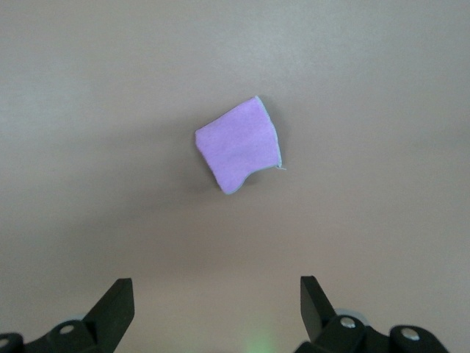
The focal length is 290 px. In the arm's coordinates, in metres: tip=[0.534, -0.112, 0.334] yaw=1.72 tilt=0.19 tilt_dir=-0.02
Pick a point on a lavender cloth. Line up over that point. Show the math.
Lavender cloth: pixel (239, 146)
Going straight down, the gripper lands at: (234, 157)
Gap right in the picture: about 0.009 m
Gap up in the picture: about 0.018 m
Picture right, in the arm's axes = (cos(yaw), sin(yaw)) = (cos(1.72), sin(1.72)) = (-0.149, 0.989)
Picture up, in the arm's axes = (-sin(yaw), cos(yaw)) = (-0.989, -0.149)
Move = gap right * picture right + gap up * picture up = 0.009 * (-0.149, 0.989) + 0.018 * (-0.989, -0.149) = (-0.019, 0.006) m
Goal = tip + move = (0.534, -0.112) + (-0.019, 0.006) = (0.515, -0.106) m
Distance to move = sqrt((-0.019)^2 + 0.006^2) = 0.01992 m
Lined up already (within 0.02 m)? 0.01992 < 0.02, so yes
